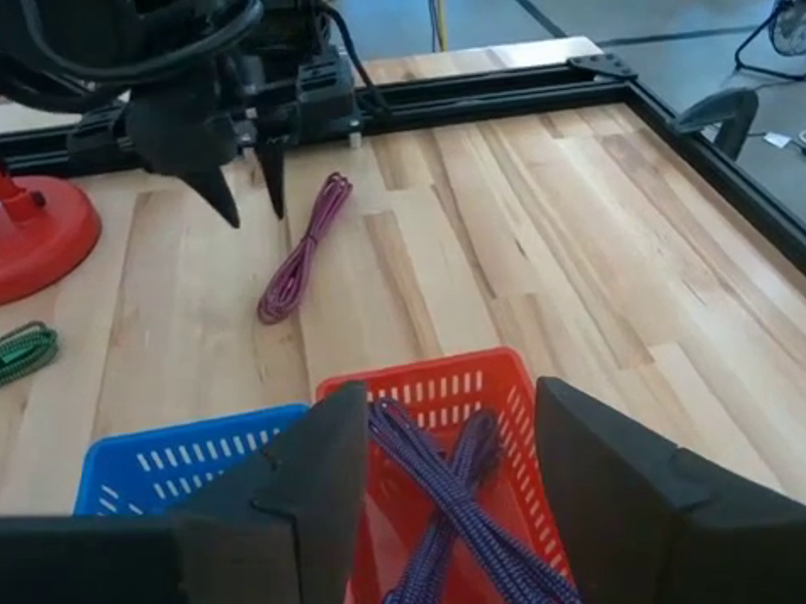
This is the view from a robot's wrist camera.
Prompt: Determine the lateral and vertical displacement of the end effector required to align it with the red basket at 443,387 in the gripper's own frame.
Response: 1.3cm to the right, 9.8cm down.

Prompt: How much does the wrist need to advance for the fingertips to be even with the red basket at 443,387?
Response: Around 18.3cm.

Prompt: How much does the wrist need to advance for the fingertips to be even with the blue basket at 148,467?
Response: Around 14.4cm.

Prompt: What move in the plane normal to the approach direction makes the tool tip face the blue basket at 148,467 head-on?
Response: 14.4cm to the left, 12.4cm down.

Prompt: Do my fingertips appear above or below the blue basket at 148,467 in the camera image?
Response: Above.

